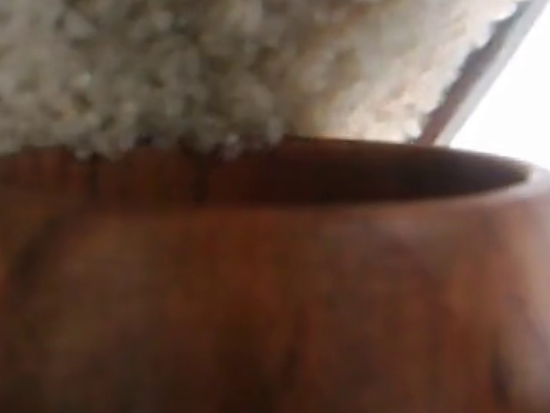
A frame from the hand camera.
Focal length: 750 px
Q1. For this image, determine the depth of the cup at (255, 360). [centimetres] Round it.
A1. 7 centimetres

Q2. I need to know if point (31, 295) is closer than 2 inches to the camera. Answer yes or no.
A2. no

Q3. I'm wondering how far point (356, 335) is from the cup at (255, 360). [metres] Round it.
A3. 0.01 metres

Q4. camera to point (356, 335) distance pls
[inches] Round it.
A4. 3 inches

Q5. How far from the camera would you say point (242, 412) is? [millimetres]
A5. 65 millimetres

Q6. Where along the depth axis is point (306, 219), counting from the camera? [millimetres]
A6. 66 millimetres

